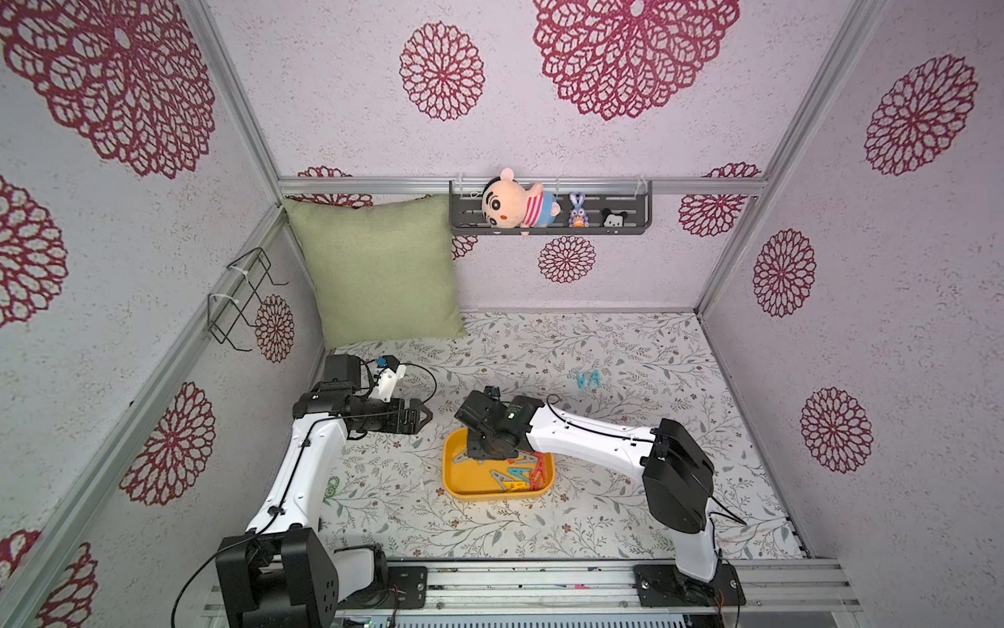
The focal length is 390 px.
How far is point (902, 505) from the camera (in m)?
0.662
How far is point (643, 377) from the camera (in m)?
1.086
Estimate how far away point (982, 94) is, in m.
0.554
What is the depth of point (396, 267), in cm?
98.2
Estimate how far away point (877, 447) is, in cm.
70.6
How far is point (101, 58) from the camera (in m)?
0.545
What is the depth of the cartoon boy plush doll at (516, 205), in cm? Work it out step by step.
True size ≈ 17.0 cm
Edges: (483, 186), (548, 224)
Size in pixels = √((548 - 483)² + (224 - 186)²) = 75 px
Distance from the camera = focal length · true size / size in pixels = 390 · 17.0 / 75 = 88.4 cm
